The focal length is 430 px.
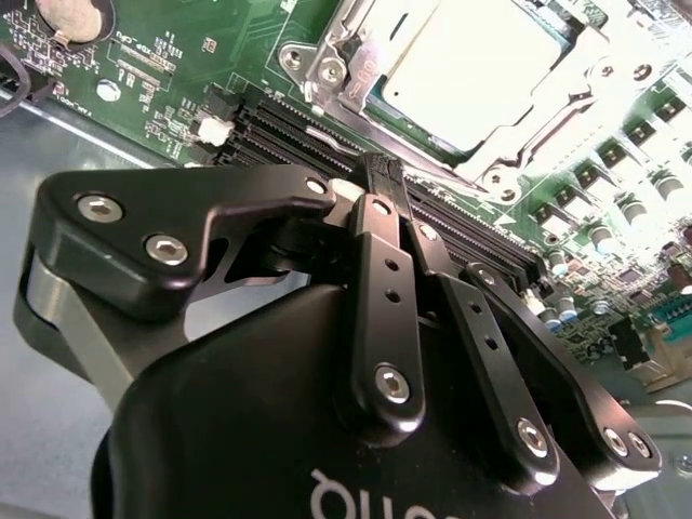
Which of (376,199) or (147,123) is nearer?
(376,199)

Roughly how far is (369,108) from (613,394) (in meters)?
0.188

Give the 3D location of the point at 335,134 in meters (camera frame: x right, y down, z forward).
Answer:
(-0.003, -0.046, 0.159)

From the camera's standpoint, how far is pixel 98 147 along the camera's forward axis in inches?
6.38

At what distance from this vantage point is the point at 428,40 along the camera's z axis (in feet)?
0.417

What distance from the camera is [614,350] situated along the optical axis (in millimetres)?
221

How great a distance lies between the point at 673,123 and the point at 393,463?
145 millimetres

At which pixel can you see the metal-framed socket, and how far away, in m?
(325, 65), 0.137 m

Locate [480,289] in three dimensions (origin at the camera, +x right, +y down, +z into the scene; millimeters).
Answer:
(39, 9, 121)

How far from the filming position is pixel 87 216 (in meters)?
0.070

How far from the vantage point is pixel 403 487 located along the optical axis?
63mm

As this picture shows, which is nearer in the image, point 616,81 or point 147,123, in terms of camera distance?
point 616,81

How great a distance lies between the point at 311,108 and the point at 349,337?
10.2cm

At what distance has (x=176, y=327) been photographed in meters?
0.076

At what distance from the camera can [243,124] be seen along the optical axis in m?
0.149

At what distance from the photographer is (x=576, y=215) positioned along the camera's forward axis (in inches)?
6.53

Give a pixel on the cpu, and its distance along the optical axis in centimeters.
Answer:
[465,60], 13.0 centimeters

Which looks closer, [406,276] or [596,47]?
[406,276]

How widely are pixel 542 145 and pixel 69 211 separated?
0.143 m
